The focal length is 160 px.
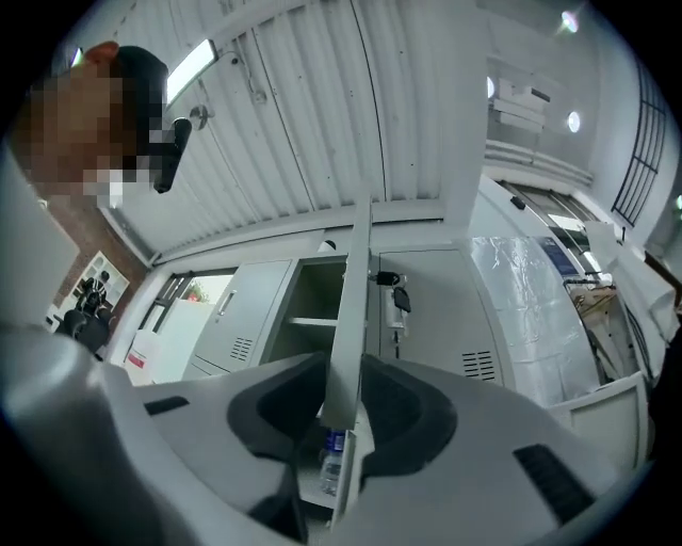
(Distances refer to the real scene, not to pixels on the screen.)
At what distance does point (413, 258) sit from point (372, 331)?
260 mm

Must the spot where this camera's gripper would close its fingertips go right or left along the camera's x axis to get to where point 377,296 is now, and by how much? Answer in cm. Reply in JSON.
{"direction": "right", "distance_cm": 9.8}

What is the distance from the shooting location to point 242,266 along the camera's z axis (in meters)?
0.665

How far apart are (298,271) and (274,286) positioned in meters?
0.104

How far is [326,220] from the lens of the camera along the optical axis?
148.2cm

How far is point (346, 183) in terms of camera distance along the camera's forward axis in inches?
54.26

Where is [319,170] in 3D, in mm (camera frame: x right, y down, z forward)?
(-214, -944, 1301)

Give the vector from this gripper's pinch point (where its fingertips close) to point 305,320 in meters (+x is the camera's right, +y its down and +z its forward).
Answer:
(-0.107, 0.087, 0.366)

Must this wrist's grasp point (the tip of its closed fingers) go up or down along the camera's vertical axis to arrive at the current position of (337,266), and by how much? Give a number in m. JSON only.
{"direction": "up", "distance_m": 0.083}

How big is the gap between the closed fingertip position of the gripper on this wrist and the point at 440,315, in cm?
33.2

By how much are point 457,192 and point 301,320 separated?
4.598 feet

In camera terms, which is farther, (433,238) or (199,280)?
(199,280)

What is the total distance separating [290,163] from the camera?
4.158ft

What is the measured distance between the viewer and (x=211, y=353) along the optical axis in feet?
1.300

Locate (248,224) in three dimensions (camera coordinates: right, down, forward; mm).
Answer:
(-1212, -645, 1859)

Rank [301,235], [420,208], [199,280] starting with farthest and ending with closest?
[199,280] → [301,235] → [420,208]

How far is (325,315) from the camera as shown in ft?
2.318

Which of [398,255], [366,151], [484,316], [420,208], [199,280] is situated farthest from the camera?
[199,280]

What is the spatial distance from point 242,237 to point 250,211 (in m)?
0.330

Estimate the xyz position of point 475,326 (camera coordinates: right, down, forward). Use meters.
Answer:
(0.301, 0.119, 0.295)

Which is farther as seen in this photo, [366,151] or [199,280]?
[199,280]

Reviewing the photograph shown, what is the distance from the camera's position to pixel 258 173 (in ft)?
4.403

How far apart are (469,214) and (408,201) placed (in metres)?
0.563

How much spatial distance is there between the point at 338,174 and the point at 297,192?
454mm

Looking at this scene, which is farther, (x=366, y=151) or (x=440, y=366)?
(x=366, y=151)

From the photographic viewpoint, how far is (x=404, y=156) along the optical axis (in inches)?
43.84

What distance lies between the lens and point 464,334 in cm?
29.3
